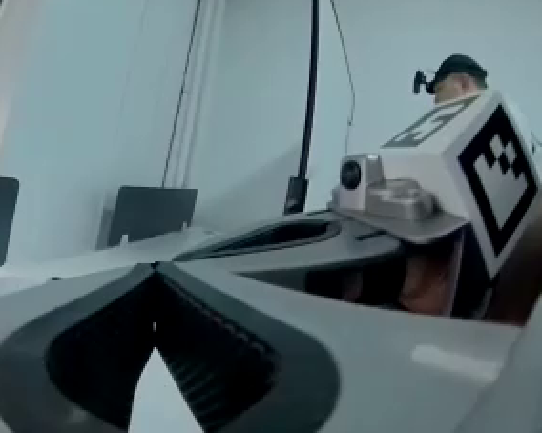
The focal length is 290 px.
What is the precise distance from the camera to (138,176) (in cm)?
125.0

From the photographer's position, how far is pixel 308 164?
0.619 meters

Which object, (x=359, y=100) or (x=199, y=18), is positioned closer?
(x=199, y=18)

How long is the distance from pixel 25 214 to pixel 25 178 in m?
0.113

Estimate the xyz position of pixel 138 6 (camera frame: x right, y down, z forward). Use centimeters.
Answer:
(-50.1, -85.8, 88.3)

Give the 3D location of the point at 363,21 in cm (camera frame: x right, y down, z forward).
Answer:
(70.4, -121.1, 170.1)

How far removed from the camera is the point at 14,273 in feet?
1.854

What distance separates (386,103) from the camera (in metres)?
1.755

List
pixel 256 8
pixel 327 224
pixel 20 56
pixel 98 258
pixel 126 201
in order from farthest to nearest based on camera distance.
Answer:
pixel 256 8
pixel 126 201
pixel 98 258
pixel 20 56
pixel 327 224

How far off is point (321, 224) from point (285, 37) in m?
1.901

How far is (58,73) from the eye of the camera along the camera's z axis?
0.604 metres

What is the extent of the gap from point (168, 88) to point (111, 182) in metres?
0.625

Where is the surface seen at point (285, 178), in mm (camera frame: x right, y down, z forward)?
(89, -222, 1774)

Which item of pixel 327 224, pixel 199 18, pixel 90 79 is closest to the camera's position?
pixel 327 224

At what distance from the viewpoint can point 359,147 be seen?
177.8 cm

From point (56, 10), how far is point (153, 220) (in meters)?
0.960

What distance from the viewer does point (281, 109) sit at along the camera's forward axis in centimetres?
172.8

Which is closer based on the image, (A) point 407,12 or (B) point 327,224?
(B) point 327,224

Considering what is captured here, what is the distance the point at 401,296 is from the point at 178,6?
5.346 ft

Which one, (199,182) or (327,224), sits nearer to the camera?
(327,224)

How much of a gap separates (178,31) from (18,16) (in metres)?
0.966

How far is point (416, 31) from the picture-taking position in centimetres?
171.3

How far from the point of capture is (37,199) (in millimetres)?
669
